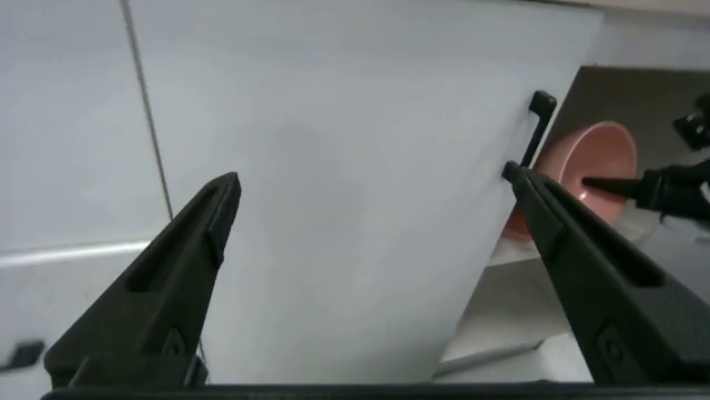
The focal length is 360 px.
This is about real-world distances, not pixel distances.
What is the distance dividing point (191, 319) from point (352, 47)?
0.759 feet

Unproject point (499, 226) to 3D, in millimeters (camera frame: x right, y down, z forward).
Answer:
(186, 25, 466)

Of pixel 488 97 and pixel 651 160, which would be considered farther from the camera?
pixel 651 160

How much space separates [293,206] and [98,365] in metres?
0.278

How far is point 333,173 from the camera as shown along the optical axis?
1.082ft

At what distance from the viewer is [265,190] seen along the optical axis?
317 mm

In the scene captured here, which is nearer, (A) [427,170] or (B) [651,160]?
(A) [427,170]

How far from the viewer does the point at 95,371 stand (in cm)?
6.0

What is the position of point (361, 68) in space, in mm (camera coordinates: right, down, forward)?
(5, -106, 277)

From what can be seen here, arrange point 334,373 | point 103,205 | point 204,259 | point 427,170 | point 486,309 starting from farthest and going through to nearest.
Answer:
point 486,309
point 334,373
point 427,170
point 103,205
point 204,259

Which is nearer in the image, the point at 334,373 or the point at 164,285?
the point at 164,285

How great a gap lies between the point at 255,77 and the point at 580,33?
29.0 centimetres

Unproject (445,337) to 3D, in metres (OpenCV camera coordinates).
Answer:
(0.151, 0.218, 0.607)

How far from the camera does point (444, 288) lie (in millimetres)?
512

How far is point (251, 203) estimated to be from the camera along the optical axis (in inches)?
12.62

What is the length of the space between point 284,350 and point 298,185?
10.17 inches

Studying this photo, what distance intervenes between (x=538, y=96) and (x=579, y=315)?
0.313 m

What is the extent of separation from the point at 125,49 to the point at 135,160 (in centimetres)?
8.0

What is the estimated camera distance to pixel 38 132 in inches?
9.49

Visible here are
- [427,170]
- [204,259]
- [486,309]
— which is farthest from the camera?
[486,309]

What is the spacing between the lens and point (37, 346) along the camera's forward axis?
336mm

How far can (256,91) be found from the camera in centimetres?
26.4

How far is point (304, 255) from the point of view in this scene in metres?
0.381
